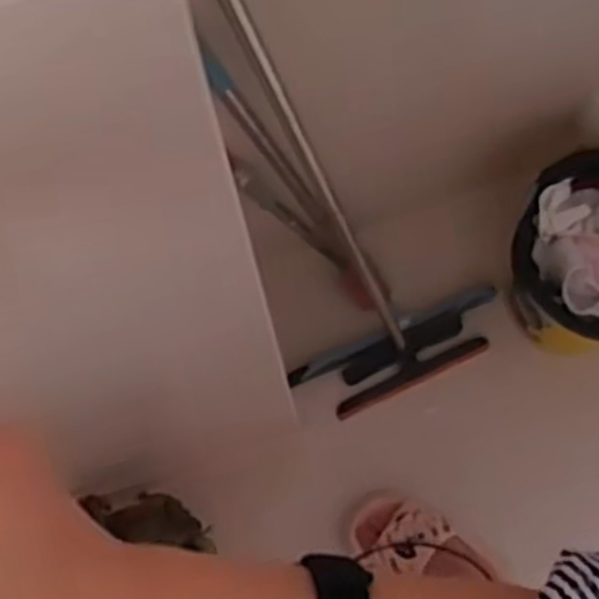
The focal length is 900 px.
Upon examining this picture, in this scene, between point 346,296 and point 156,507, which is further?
point 346,296

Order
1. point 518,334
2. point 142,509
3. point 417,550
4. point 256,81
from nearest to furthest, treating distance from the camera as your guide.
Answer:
point 256,81
point 142,509
point 417,550
point 518,334

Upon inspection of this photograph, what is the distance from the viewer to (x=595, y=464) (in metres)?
1.39

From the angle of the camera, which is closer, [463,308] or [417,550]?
[417,550]

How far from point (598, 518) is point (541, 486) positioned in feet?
0.35

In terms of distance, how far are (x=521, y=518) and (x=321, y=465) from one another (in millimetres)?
351

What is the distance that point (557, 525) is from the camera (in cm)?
145.0

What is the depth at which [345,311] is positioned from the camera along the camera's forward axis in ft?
4.62

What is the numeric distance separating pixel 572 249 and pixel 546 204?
7.5 cm

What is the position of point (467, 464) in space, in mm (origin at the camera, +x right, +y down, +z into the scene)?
(289, 284, 1522)

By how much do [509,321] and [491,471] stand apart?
266 mm

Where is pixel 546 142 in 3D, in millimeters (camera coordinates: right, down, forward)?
(390, -247, 1389)

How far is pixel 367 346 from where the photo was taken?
1.43 meters

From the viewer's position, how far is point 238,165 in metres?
1.06

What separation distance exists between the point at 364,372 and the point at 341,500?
10.60 inches

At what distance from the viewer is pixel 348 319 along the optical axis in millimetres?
1416

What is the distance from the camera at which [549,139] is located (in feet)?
4.57

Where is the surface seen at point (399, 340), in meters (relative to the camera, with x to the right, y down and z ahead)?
(0.159, 0.065, 1.412)

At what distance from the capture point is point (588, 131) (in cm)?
136.1

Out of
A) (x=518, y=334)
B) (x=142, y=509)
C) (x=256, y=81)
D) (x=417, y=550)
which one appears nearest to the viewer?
(x=256, y=81)

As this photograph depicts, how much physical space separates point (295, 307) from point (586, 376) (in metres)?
0.47

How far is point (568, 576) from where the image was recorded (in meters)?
0.34

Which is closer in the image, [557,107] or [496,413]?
[557,107]
